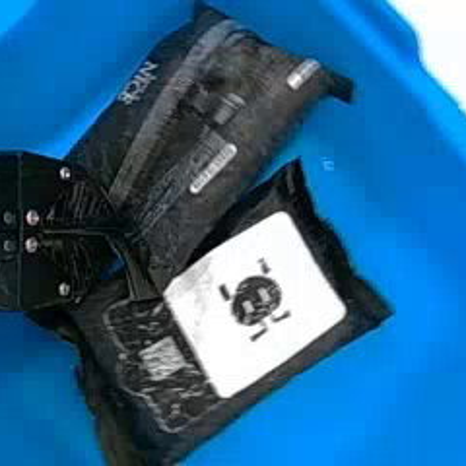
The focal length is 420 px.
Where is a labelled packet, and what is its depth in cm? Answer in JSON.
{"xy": [266, 305], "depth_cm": 19.5}
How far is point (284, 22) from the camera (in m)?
0.18
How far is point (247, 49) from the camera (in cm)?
18.9
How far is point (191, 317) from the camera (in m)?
0.19
